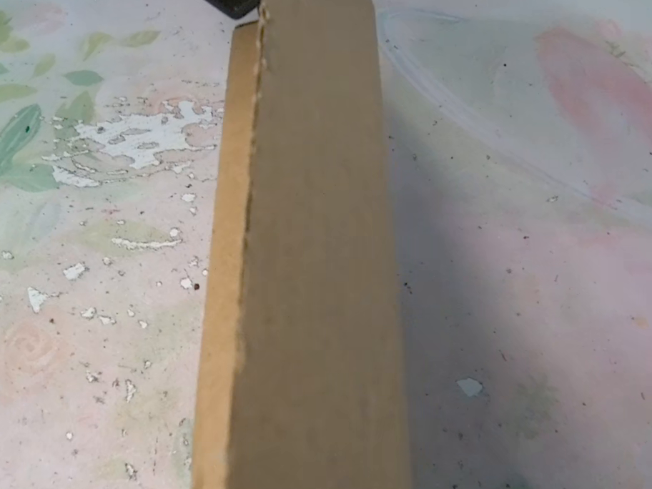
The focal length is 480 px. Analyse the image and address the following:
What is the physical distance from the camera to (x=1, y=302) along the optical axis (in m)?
0.25

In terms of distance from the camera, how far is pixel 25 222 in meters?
0.28

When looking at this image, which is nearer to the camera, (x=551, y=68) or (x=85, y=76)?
(x=85, y=76)

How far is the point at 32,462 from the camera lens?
8.18 inches

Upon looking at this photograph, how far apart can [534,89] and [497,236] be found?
0.13 m

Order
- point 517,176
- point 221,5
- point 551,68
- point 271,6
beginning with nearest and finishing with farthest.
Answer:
point 271,6, point 221,5, point 517,176, point 551,68

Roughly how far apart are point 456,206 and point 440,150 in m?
0.04

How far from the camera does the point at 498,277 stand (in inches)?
11.27

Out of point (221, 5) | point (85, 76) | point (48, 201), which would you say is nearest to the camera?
point (221, 5)

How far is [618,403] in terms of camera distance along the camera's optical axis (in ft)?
0.82

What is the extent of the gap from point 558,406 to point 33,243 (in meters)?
0.30

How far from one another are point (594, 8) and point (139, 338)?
16.92 inches

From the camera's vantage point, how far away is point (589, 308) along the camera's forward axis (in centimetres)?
28.0

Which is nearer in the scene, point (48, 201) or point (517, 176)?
point (48, 201)

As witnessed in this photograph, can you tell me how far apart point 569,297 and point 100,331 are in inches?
10.23

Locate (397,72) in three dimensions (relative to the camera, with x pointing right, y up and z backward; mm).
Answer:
(51, 114, -379)

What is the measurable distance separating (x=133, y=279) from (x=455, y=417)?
18.6cm

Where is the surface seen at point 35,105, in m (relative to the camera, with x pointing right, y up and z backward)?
(-0.201, 0.087, -0.335)

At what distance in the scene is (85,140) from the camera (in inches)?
12.63

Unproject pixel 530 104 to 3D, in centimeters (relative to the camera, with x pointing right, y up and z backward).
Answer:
(14.2, 8.9, -37.0)

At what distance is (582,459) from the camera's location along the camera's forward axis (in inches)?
9.13

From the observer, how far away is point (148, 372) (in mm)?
237

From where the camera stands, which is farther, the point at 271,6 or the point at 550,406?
the point at 550,406
